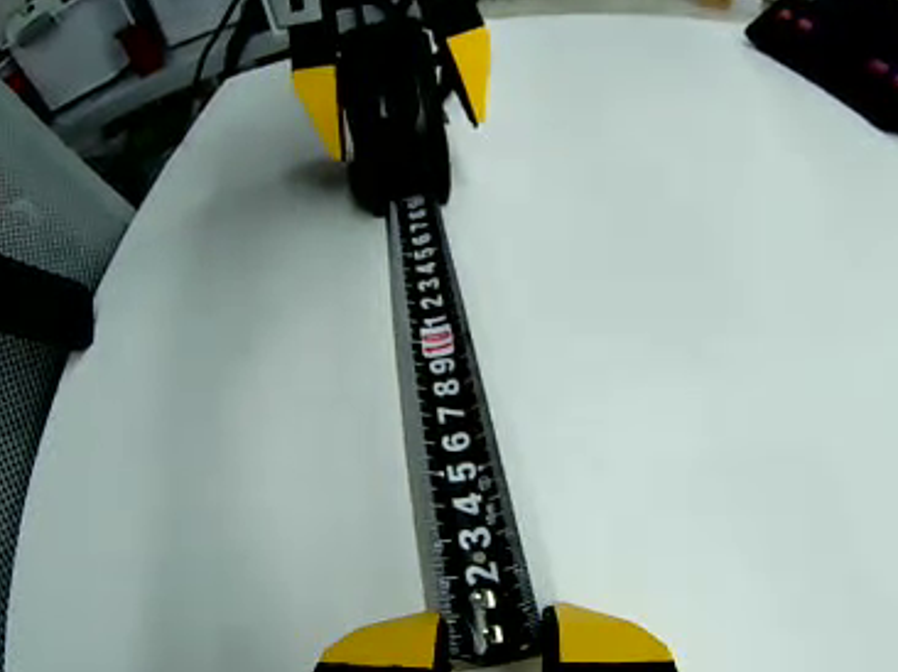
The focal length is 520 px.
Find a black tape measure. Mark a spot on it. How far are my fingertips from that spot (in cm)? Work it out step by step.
Where the fingertips would meet: pixel (510, 593), depth ≈ 12.5 cm
Black tape measure: pixel (472, 550), depth ≈ 12.7 cm
Ahead = object depth − fingertip depth = 12.7 − 12.5 = 0.2 cm
Right of the fingertips ≈ -1.0 cm
Down from the fingertips ≈ -1.2 cm
Straight-line distance = √(ahead² + right² + down²) = √(0.2² + (-1.0)² + (-1.2)²) = 1.6 cm
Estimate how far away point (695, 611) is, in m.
0.12
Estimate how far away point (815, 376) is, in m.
0.17
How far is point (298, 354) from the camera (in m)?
0.19
